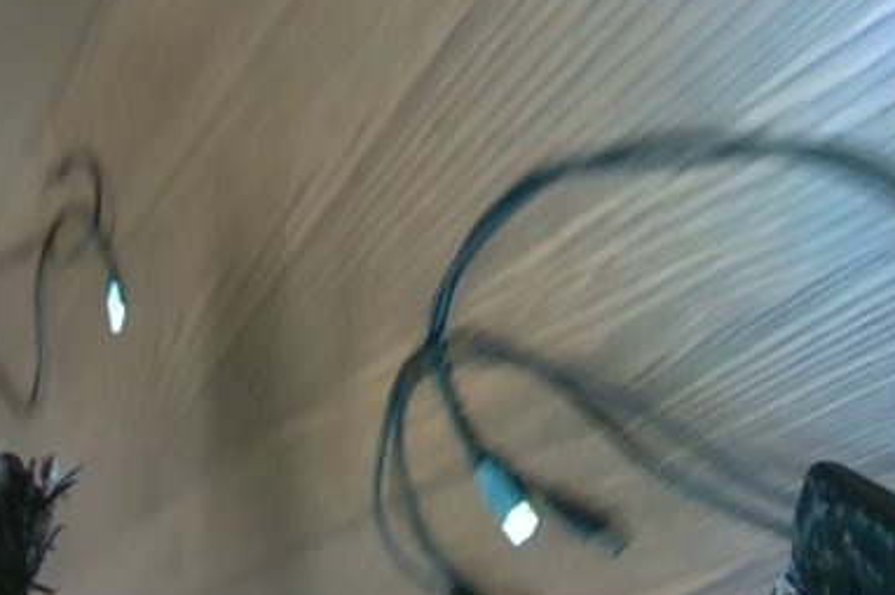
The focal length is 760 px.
* **axial distance tip to the plug at [500, 490]:** 23.4 cm
* **the plug at [500, 490] L-R distance from jaws:** 3.6 cm to the right
